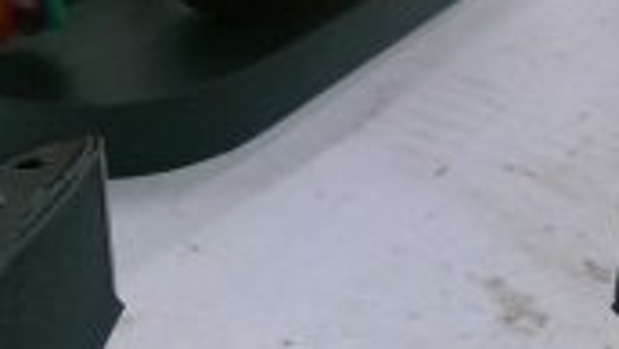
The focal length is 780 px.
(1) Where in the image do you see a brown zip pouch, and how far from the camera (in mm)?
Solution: I can't answer that: there isn't a brown zip pouch in the photo.
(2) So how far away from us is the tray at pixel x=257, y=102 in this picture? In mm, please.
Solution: 274 mm
